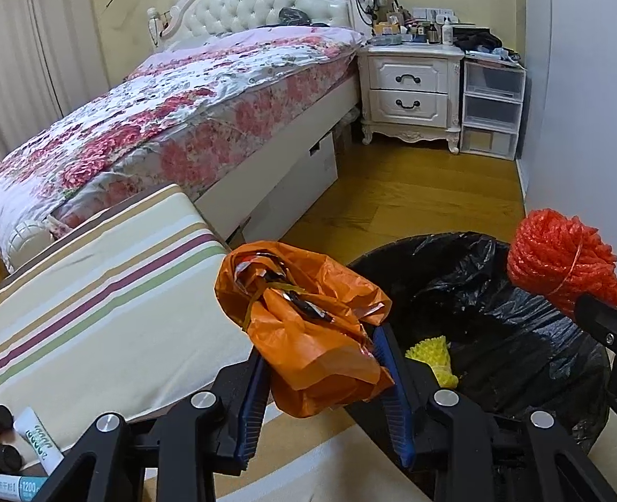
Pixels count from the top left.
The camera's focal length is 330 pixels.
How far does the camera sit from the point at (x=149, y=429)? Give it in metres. about 0.068 metres
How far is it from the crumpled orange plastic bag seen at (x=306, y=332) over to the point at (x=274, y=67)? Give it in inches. about 42.9 inches
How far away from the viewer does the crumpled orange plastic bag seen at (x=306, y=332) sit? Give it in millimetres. about 88 millimetres
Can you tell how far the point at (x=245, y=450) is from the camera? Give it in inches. about 2.5 inches
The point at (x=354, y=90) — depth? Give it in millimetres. about 1560 millimetres
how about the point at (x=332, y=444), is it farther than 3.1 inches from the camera yes
